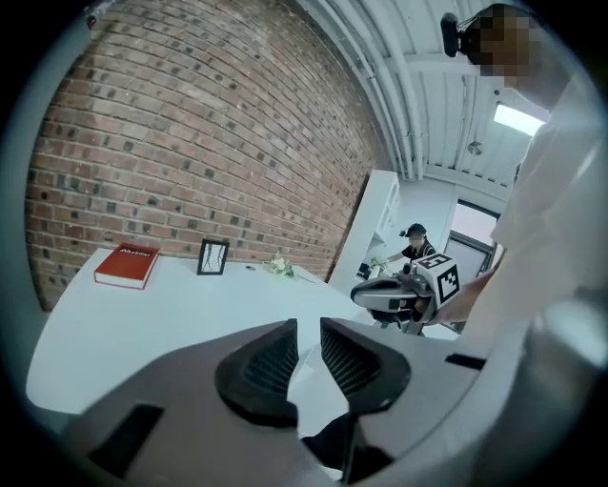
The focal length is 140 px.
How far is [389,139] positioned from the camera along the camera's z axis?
1.550 metres

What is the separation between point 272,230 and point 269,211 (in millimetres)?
123

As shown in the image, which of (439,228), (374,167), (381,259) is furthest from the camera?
(439,228)

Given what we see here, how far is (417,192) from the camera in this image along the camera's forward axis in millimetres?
2067

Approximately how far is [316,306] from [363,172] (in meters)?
1.443

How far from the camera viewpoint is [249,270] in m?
0.752

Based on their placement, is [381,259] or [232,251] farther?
[381,259]

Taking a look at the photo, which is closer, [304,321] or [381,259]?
[304,321]

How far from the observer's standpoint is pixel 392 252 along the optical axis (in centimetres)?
220.9

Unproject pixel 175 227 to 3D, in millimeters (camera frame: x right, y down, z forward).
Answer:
(-557, -72, 505)

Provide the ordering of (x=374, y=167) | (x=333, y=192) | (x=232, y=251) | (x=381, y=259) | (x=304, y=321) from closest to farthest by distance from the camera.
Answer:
(x=304, y=321) < (x=232, y=251) < (x=333, y=192) < (x=381, y=259) < (x=374, y=167)

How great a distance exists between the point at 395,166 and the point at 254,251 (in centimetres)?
264.5

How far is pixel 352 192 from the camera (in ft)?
4.552

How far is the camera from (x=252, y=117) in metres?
0.543

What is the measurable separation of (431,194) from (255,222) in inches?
111.01

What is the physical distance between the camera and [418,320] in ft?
0.614

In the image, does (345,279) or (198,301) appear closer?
(198,301)

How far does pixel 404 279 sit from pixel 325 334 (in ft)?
0.718

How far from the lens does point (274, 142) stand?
0.677m

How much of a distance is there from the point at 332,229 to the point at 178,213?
3.848 ft

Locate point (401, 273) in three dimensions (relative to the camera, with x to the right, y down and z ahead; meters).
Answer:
(0.194, 0.059, 0.250)

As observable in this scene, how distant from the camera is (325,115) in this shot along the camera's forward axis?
0.814 m

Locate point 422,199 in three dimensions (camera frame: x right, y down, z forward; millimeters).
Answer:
(2050, -767, 2016)
